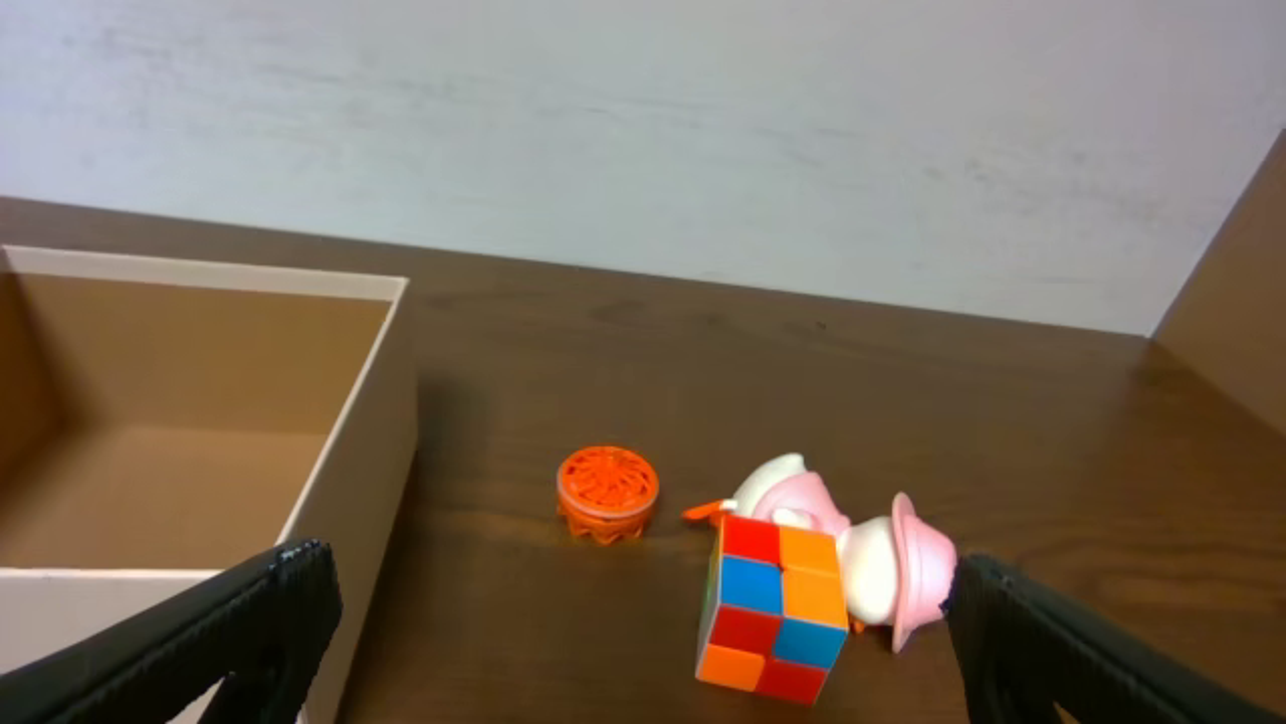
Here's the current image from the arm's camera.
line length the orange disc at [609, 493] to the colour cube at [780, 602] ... 108 mm
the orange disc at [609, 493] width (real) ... 50 mm
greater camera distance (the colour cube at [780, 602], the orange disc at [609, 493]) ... the orange disc
